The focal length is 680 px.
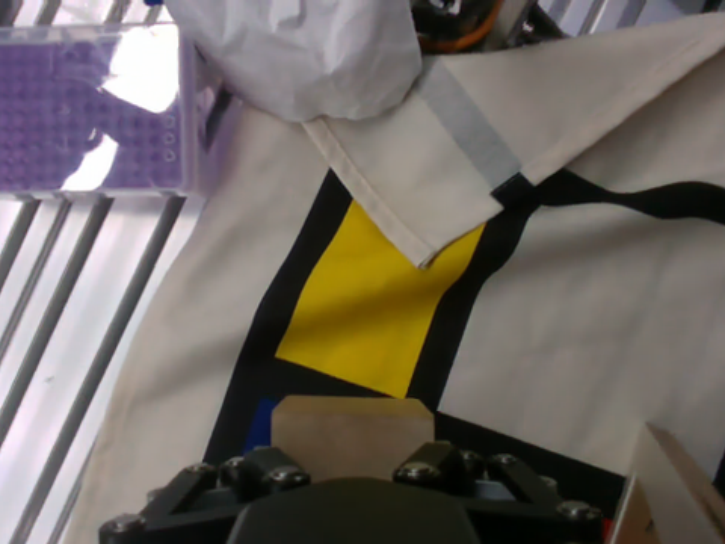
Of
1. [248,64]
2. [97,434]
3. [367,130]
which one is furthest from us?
[97,434]

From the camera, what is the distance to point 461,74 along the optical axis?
378 mm

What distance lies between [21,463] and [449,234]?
0.296 m

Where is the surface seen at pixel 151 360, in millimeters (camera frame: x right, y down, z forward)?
(-125, 53, 407)

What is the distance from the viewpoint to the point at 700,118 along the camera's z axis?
1.301 feet

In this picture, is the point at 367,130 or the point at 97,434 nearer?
the point at 367,130

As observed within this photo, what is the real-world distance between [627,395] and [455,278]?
0.405 feet

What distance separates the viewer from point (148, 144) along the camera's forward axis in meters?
0.357

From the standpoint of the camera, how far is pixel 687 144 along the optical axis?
39.7cm

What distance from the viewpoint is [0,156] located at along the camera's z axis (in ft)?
1.208

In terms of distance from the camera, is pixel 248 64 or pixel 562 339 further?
pixel 562 339

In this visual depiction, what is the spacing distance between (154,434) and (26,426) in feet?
0.269

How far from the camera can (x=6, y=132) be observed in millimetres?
366

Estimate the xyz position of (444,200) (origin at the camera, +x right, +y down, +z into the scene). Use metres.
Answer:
(0.047, -0.041, 0.388)

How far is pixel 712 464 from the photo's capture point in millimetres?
401

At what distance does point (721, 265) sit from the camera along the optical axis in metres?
0.398

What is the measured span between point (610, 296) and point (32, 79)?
0.344 m

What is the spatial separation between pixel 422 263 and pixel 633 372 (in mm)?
142

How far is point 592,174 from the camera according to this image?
0.398 meters

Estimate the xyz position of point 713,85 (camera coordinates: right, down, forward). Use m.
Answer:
(0.203, -0.108, 0.396)

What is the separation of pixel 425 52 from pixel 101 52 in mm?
175

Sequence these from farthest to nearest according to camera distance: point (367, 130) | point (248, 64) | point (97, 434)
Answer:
point (97, 434), point (367, 130), point (248, 64)
